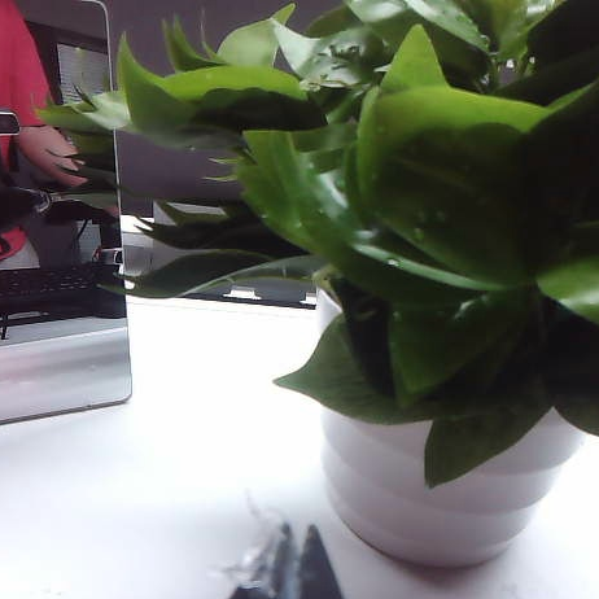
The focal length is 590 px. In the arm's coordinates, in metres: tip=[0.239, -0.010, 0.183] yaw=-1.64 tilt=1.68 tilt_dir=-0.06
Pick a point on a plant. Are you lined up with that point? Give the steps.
Plant: at (515, 180)
Going straight down, the gripper lands: below the picture
Offset right in the picture ≈ 0.045 m
Offset up in the picture ≈ 0.079 m
Picture right, in the arm's axes = (cos(yaw), sin(yaw)) = (cos(-1.64), sin(-1.64)) = (-0.069, -0.998)
Picture up, in the arm's axes = (-sin(yaw), cos(yaw)) = (0.998, -0.069)
Move = offset right × picture right + offset up × picture up = 0.045 × (-0.069, -0.998) + 0.079 × (0.998, -0.069) = (0.076, -0.050) m
New position = tip + move = (0.239, -0.010) + (0.076, -0.050) = (0.315, -0.060) m
Distance to move = √(0.076² + (-0.050)²) = 0.091 m
Lined up (within 0.02 m)? 0.091 ≥ 0.02, so no
